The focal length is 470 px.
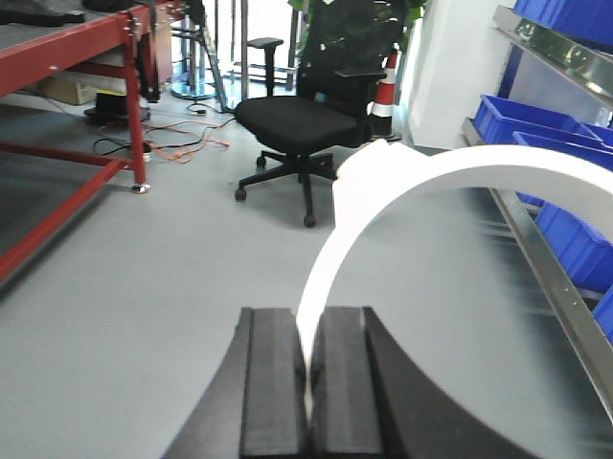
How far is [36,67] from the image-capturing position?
1.36 metres

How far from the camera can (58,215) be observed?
1.78 metres

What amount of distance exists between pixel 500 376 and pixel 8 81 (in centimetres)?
166.6

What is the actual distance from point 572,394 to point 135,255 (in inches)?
62.40

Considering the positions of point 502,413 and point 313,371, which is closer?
point 313,371

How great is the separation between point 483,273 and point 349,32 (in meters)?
1.43

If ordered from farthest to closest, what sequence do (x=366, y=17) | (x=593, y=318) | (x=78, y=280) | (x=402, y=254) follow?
1. (x=366, y=17)
2. (x=402, y=254)
3. (x=78, y=280)
4. (x=593, y=318)

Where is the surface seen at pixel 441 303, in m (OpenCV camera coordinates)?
(0.502, 0.337, 1.812)

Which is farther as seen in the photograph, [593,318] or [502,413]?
[502,413]

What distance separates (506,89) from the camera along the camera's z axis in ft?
8.50

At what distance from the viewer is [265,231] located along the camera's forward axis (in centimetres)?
209.7

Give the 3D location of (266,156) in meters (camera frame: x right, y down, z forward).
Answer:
(-0.233, -0.330, 2.671)

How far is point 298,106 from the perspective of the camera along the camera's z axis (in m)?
2.31

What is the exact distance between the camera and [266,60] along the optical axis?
231.0 cm

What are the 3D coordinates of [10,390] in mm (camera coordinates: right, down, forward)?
(-805, 475, 1294)

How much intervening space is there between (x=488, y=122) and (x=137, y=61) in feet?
5.35

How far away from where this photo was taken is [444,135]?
2.84 metres

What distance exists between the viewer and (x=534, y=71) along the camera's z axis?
2582mm

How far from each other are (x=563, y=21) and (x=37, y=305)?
2072 mm

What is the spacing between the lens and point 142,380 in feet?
4.49

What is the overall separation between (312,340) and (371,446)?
1.15 inches

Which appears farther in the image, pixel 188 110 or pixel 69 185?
pixel 188 110

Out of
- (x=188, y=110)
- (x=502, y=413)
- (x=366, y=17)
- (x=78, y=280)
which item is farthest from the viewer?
(x=188, y=110)
